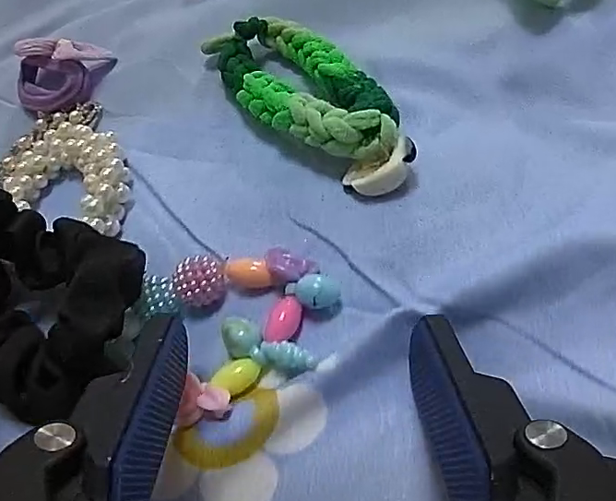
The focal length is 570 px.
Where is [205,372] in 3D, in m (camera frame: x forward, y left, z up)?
(0.138, 0.025, -0.031)

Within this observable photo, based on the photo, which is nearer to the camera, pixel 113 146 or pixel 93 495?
pixel 93 495

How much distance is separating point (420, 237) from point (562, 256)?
0.04 m

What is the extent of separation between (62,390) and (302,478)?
0.06 m

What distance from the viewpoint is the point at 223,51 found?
186 mm

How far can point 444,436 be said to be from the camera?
9.5cm

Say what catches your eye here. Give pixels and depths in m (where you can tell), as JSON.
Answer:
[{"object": "colourful bead bracelet", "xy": [284, 320]}, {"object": "black scrunchie", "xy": [50, 276], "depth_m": 0.144}]

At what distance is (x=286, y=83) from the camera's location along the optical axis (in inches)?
6.99

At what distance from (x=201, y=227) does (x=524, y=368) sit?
9.6cm

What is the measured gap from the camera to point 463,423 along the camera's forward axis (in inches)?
3.42

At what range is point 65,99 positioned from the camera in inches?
8.14

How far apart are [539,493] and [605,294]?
0.186 feet

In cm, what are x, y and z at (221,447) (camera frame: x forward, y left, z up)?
(12.1, 1.9, -4.4)

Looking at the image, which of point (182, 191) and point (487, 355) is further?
point (182, 191)

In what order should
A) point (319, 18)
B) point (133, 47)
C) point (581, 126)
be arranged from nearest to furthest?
point (581, 126)
point (319, 18)
point (133, 47)

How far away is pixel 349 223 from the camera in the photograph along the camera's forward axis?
147 mm

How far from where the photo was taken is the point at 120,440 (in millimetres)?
79

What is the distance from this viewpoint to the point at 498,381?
0.310 feet
